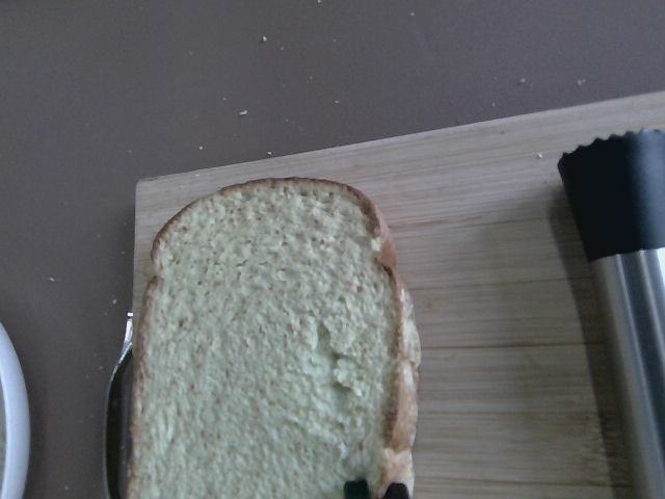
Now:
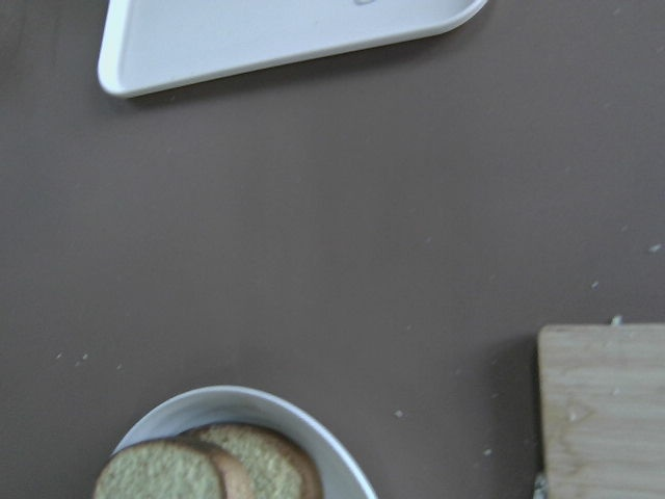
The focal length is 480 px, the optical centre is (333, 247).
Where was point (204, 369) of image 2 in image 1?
out of view
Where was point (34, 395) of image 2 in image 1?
out of view
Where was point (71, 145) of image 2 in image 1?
out of view
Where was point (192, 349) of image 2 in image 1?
out of view
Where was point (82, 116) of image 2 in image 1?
out of view
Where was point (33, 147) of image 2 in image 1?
out of view
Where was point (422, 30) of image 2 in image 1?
out of view
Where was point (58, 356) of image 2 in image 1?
out of view
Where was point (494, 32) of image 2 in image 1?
out of view
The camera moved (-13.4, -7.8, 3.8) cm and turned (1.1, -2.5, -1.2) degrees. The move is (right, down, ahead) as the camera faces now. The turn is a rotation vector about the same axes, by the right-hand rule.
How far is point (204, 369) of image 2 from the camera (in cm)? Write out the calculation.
In image 1: out of view, so can't triangulate
Estimated depth ≈ 29.6 cm
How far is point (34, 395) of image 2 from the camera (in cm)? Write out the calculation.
In image 1: out of view, so can't triangulate
Estimated depth ≈ 34.7 cm
